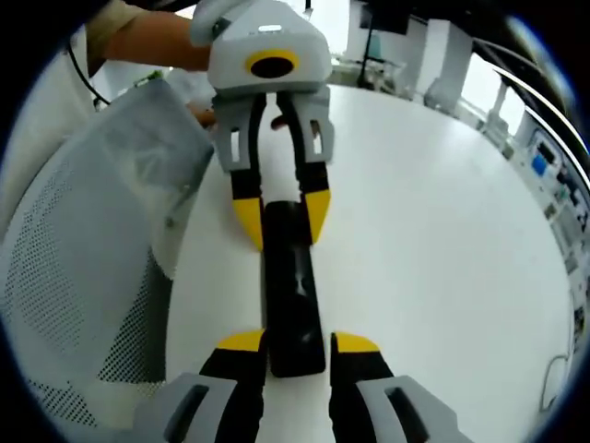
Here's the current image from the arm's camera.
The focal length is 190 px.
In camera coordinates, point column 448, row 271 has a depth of 16.1 centimetres.
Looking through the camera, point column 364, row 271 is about 16.3 centimetres away.
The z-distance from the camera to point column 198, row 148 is 26.9 centimetres.
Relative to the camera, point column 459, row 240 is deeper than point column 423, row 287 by 3.1 centimetres.
